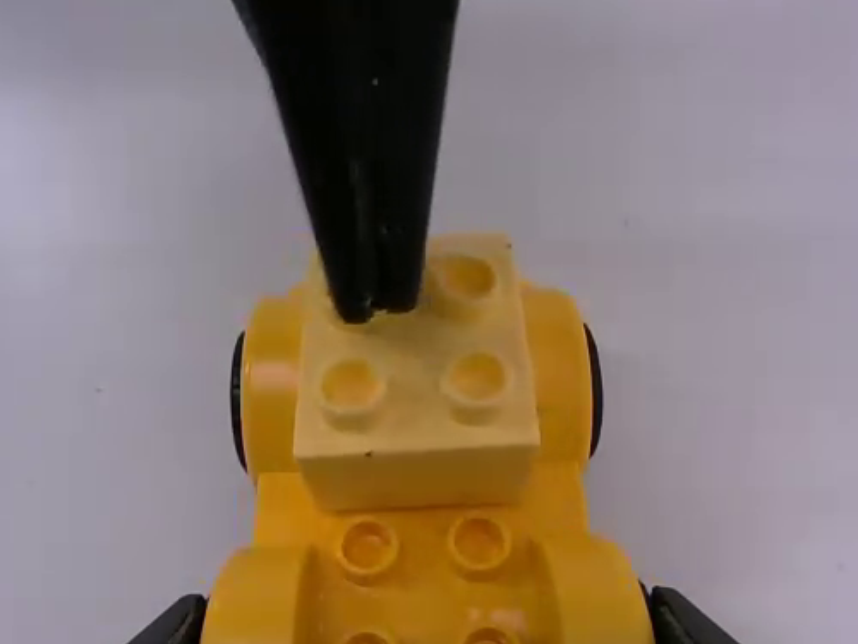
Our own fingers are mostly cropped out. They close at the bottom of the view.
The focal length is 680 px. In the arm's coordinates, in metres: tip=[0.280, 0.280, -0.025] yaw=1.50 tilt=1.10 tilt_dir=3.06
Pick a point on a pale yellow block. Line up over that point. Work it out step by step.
Pale yellow block: pixel (419, 352)
Spot straight below the gripper: (432, 632)
Error right in the picture ≈ -0.001 m
Error up in the picture ≈ 0.027 m
Picture right, in the arm's axes = (cos(yaw), sin(yaw)) = (cos(1.50), sin(1.50)) = (0.071, 0.997)
Picture up, in the arm's axes = (-sin(yaw), cos(yaw)) = (-0.997, 0.071)
Move = error right × picture right + error up × picture up = -0.001 × (0.071, 0.997) + 0.027 × (-0.997, 0.071) = (-0.027, 0.001) m
Target = tip + move = (0.280, 0.280) + (-0.027, 0.001) = (0.253, 0.281) m
Distance to move = √((-0.027)² + 0.001²) = 0.027 m
Lined up before moving (within 0.02 m)? 0.027 ≥ 0.02, so no
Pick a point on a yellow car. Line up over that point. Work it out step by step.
Yellow car: pixel (426, 510)
Spot straight below the gripper: (432, 632)
Error right in the picture ≈ 0.000 m
Error up in the picture ≈ 0.013 m
Picture right, in the arm's axes = (cos(yaw), sin(yaw)) = (cos(1.50), sin(1.50)) = (0.071, 0.997)
Picture up, in the arm's axes = (-sin(yaw), cos(yaw)) = (-0.997, 0.071)
Move = error right × picture right + error up × picture up = 0.000 × (0.071, 0.997) + 0.013 × (-0.997, 0.071) = (-0.013, 0.001) m
Target = tip + move = (0.280, 0.280) + (-0.013, 0.001) = (0.267, 0.281) m
Distance to move = √((-0.013)² + 0.001²) = 0.013 m
Lined up before moving (within 0.02 m)? 0.013 < 0.02, so yes
